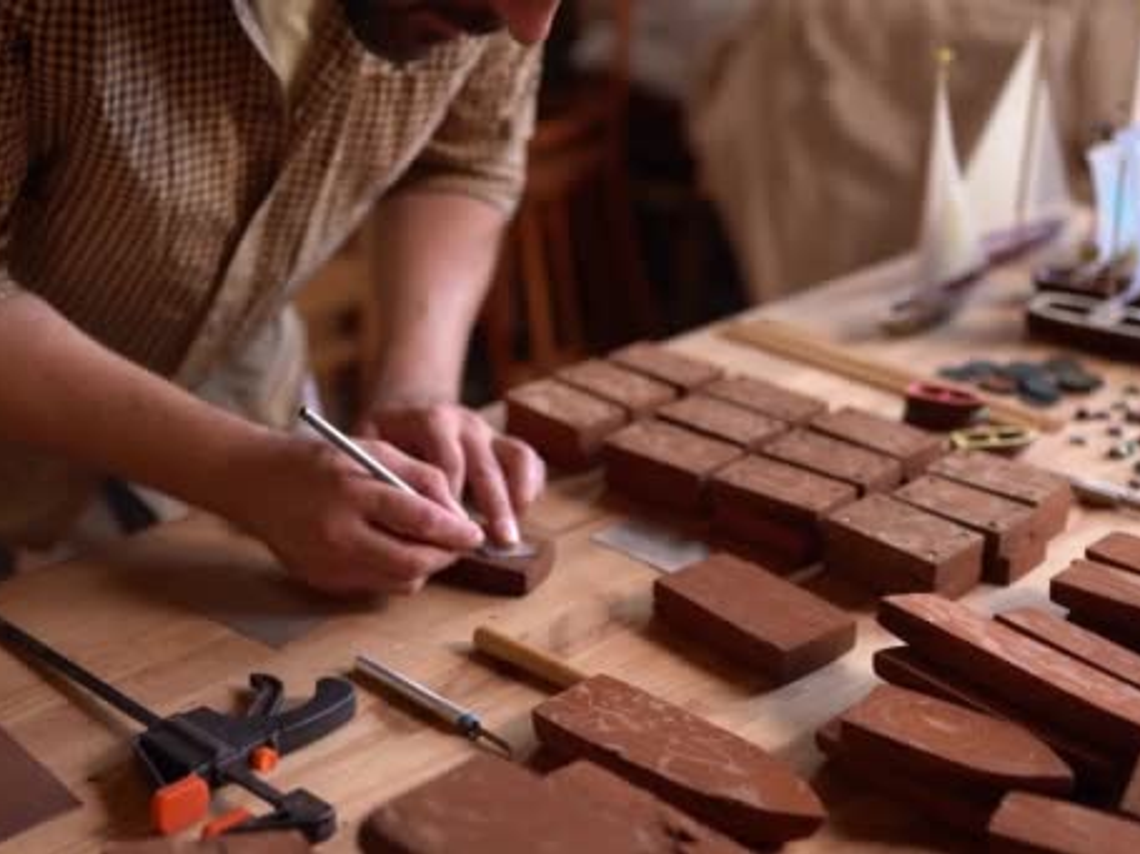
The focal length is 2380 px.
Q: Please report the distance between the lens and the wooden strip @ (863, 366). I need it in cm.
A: 163.1 centimetres
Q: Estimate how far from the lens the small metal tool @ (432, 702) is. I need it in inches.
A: 49.2 inches
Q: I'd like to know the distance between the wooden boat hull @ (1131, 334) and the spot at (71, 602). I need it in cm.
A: 75.4 centimetres
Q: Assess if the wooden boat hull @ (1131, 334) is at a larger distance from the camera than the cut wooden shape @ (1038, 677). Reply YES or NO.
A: YES
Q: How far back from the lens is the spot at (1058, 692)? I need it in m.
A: 1.195 metres
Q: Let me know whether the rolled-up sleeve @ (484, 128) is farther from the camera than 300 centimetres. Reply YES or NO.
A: NO
